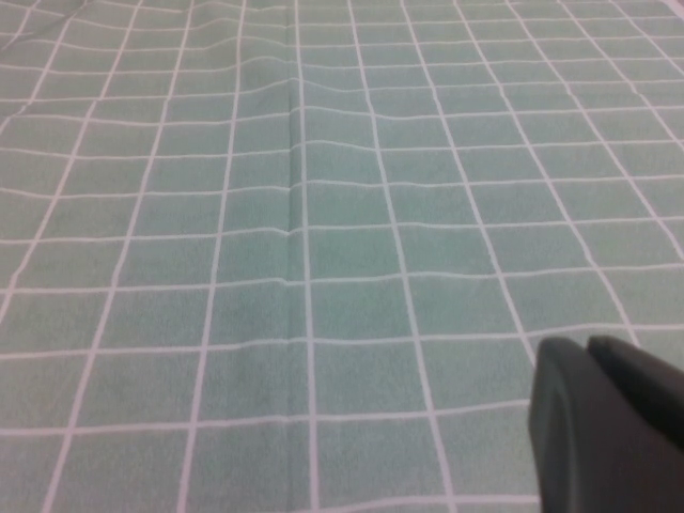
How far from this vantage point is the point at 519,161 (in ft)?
1.299

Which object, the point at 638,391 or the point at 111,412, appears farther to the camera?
the point at 111,412

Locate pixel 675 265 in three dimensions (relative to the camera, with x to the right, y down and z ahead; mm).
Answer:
(171, 1, 325)

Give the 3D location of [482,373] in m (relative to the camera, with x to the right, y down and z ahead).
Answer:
(0.063, 0.047, 0.275)

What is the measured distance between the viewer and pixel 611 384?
0.281ft

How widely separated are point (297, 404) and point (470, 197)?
17.0 centimetres

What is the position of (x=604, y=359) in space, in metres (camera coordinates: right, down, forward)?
(0.041, 0.014, 0.097)

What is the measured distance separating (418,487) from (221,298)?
0.423 ft

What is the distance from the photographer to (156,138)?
0.419m

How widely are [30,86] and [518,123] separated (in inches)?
13.63

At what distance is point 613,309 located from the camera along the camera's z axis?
30.2 cm

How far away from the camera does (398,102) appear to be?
45.2 cm

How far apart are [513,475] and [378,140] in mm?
238

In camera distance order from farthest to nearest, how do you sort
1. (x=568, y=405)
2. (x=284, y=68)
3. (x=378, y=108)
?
1. (x=284, y=68)
2. (x=378, y=108)
3. (x=568, y=405)

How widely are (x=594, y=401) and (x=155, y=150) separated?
1.214 feet

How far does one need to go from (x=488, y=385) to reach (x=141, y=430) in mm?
142

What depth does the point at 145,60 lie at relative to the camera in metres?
0.504

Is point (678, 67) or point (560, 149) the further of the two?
point (678, 67)

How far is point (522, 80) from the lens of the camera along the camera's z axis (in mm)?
477

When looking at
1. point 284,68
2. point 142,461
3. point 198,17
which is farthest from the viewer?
point 198,17

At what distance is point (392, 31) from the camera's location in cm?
54.3

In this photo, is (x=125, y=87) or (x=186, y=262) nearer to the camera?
(x=186, y=262)

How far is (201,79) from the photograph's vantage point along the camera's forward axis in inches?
18.91
